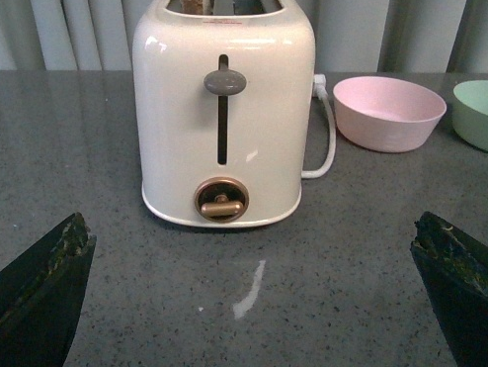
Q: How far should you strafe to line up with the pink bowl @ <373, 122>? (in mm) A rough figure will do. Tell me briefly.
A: Close to 156 mm to the right.
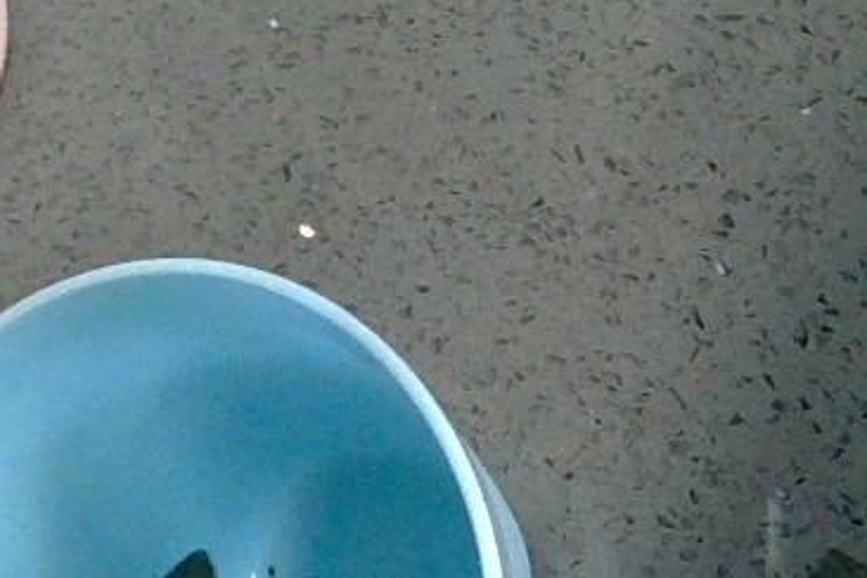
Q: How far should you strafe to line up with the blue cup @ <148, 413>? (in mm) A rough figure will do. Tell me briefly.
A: Close to 48 mm to the left.
